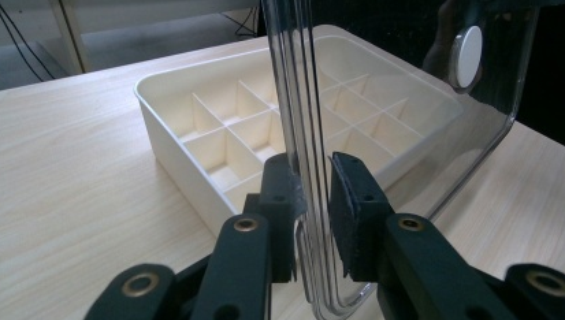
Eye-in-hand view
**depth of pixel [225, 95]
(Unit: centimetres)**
The camera is 33.4 centimetres from pixel [225, 95].

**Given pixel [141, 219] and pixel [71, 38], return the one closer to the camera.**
The closer one is pixel [141, 219].

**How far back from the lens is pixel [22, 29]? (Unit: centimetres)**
I'd say 108.3 centimetres.

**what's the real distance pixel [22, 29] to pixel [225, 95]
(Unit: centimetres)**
roughly 123.1 centimetres

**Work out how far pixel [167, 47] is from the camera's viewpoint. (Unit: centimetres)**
175.1 centimetres.

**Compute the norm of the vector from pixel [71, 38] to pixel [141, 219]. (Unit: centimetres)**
I get 134.8 centimetres.

